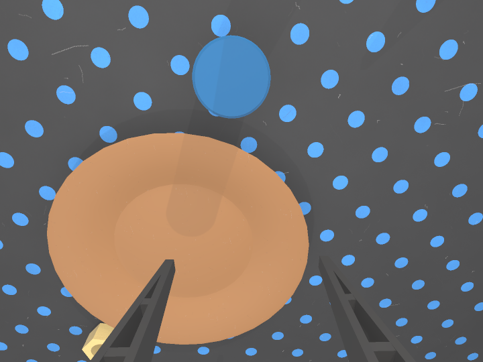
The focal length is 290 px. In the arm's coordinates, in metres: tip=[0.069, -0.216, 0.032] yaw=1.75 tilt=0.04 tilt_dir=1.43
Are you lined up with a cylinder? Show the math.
Cylinder: at (231, 76)
Where the gripper would land: (239, 175)
Gap right in the picture: about -0.004 m
Gap up in the picture: about 0.070 m
Picture right, in the arm's axes = (cos(yaw), sin(yaw)) = (cos(1.75), sin(1.75)) = (-0.178, 0.984)
Picture up, in the arm's axes = (-sin(yaw), cos(yaw)) = (-0.984, -0.178)
Move = gap right * picture right + gap up * picture up = -0.004 * (-0.178, 0.984) + 0.070 * (-0.984, -0.178) = (-0.068, -0.016) m
New position = tip + move = (0.069, -0.216) + (-0.068, -0.016) = (0.001, -0.232) m
Distance to move = sqrt((-0.068)^2 + (-0.016)^2) = 0.070 m
Lined up (within 0.02 m)? 0.070 >= 0.02, so no
